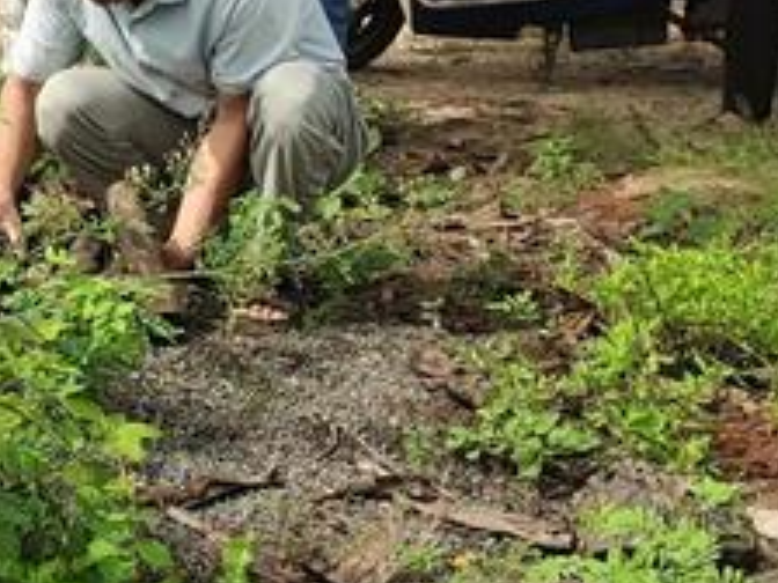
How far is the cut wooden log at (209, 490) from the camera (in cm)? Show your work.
Edge pixels: (143, 500), (279, 478)
Real size ≈ 23.0 cm
Size in pixels = √((279 − 143)² + (500 − 478)²) = 138 px
Focal length ≈ 2600 px
Depth = focal length × real size / size in pixels = 2600 × 23.0 / 138 = 433.3 cm
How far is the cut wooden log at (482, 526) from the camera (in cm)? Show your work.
Edge pixels: (408, 502), (574, 543)
Real size ≈ 28.1 cm
Size in pixels = √((574 − 408)² + (543 − 502)²) = 171 px
Depth = focal length × real size / size in pixels = 2600 × 28.1 / 171 = 427.3 cm
